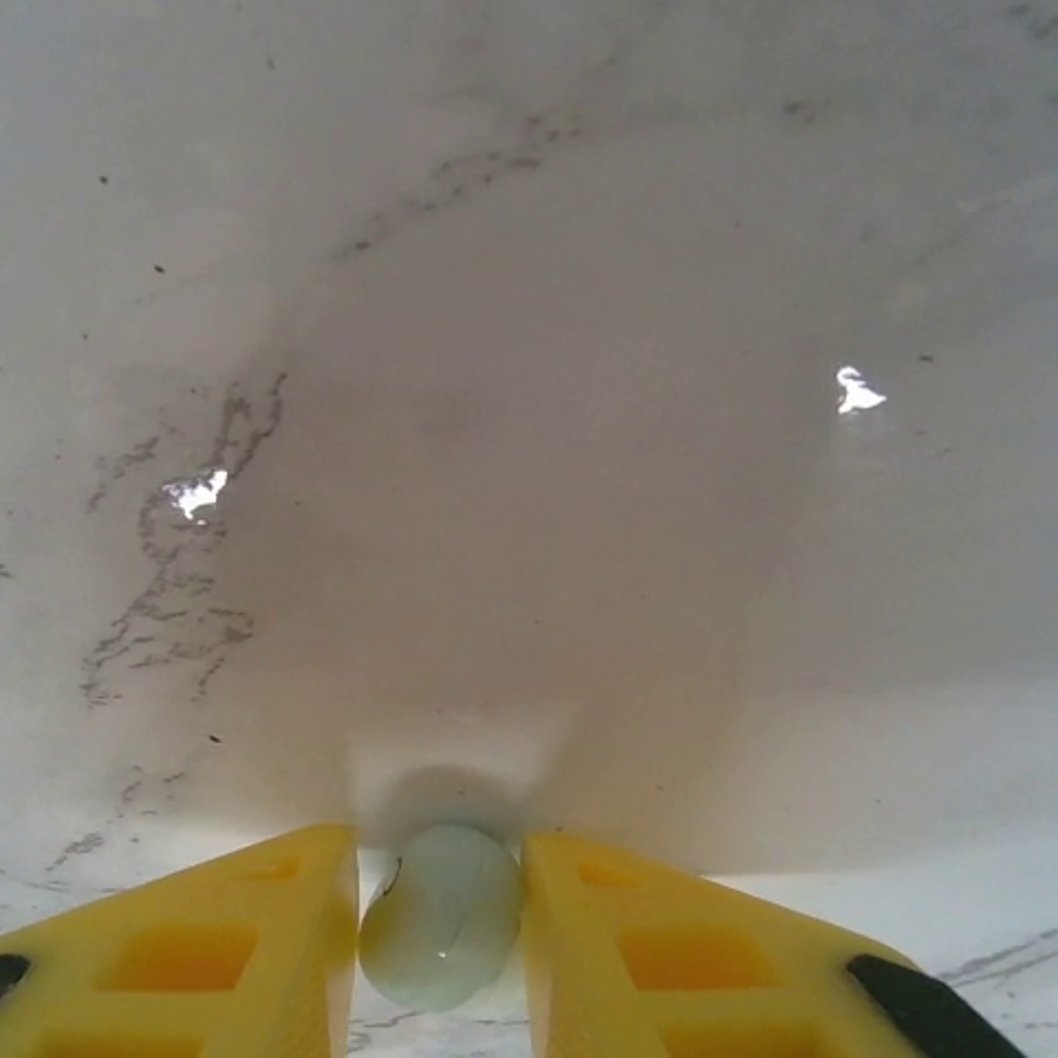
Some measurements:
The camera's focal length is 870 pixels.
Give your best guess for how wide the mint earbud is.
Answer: 1.5 centimetres
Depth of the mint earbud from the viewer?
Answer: 8.7 centimetres
